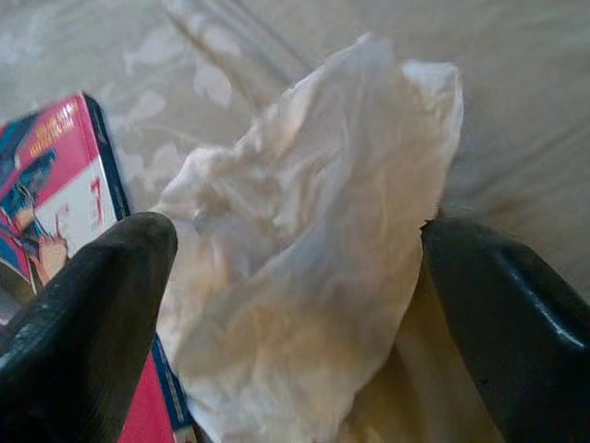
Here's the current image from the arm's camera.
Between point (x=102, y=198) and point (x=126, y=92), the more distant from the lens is point (x=126, y=92).
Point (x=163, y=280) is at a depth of 0.096 m.
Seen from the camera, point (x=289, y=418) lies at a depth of 0.134 m.
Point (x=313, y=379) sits 0.133 m from the camera.
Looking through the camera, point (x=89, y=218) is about 0.186 m away.
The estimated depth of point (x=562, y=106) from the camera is 0.170 m.
